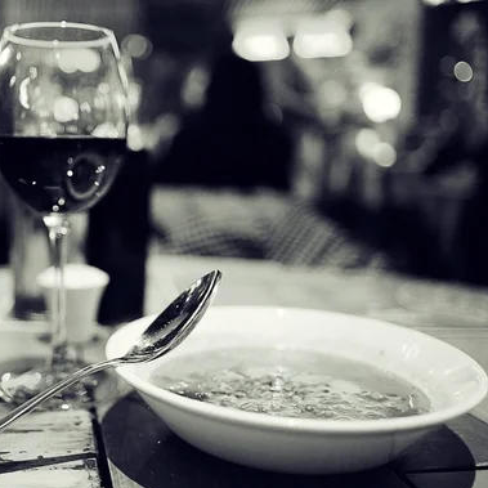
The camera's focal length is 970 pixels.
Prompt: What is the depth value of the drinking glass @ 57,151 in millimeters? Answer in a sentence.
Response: It's roughly 578 millimetres from the lens.

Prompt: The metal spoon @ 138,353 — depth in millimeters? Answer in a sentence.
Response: The metal spoon @ 138,353 sits about 521 millimetres away.

